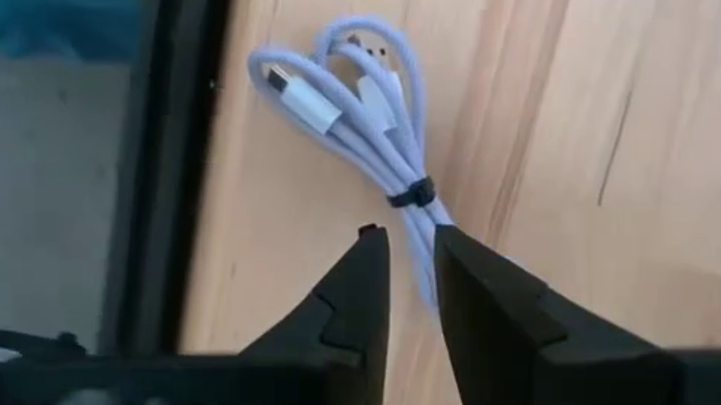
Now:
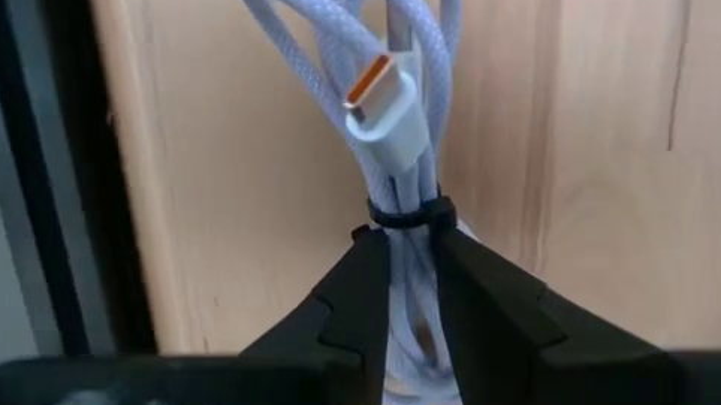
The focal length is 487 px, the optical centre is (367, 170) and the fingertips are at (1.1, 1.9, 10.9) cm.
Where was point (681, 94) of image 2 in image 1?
[612, 170]
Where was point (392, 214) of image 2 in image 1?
[392, 195]
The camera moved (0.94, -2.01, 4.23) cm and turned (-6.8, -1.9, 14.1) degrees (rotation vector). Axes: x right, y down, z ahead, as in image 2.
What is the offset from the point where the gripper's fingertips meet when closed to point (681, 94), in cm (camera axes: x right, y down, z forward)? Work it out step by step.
In image 1: (612, 170)
Lens distortion: small
Corrected for the turn = (612, 170) rotated by (6.8, 1.9, -14.1) degrees = (621, 48)
Disparity in x = 621 - 681 = -60 px
Pixels from centre = 621 - 367 = 254 px
Depth = (focal length × move right - pixels from centre × move ahead) / disparity = (487 × 0.94 - 254 × 4.23) / (-60) = (457.78 - 1074.42) / (-60) = -616.64 / (-60) = 10.3 cm
Right of the camera = (x - centre x) × depth / focal length = (681 - 367) × 10.3 / 487 = 6.6 cm
Down from the camera = (y - centre y) × depth / focal length = (94 - 170) × 10.3 / 487 = -1.6 cm
Offset = (right, down, depth) - fingertips = (6.6, -1.6, 10.3) - (1.1, 1.9, 10.9) = (5.5, -3.5, -0.6) cm
Between the fingers? no
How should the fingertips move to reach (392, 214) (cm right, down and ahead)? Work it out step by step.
In image 1: (392, 195)
Lens distortion: small
Corrected for the turn = (392, 195) rotated by (6.8, 1.9, -14.1) degrees = (406, 129)
Disparity in y = 129 - 214 = -85 px
Pixels from centre = 129 - 170 = -41 px
Depth = (focal length × move down - pixels from centre × move ahead) / disparity = (487 × (-2.01) - (-41) × 4.23) / (-85) = (-978.87 - (-173.43)) / (-85) = -805.44 / (-85) = 9.5 cm
Right of the camera = (x - centre x) × depth / focal length = (392 - 367) × 9.5 / 487 = 0.5 cm
Down from the camera = (y - centre y) × depth / focal length = (214 - 170) × 9.5 / 487 = 0.9 cm
Offset = (right, down, depth) - fingertips = (0.5, 0.9, 9.5) - (1.1, 1.9, 10.9) = (-0.6, -1.0, -1.4) cm
Between the fingers? maybe
